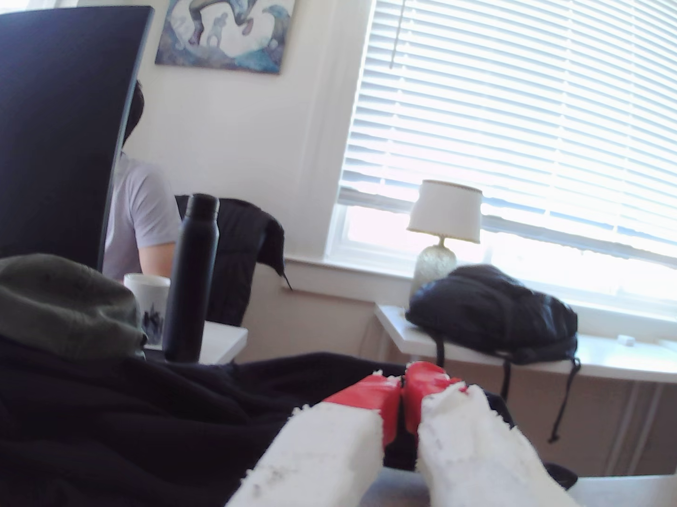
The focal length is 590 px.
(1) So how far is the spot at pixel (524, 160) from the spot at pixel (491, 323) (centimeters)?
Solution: ~87.1 cm
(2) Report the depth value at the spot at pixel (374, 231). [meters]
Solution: ~1.935 m
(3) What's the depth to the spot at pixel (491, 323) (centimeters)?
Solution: ~127.6 cm
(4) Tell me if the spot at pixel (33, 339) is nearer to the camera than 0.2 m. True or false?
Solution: false
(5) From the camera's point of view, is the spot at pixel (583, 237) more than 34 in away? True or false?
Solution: true
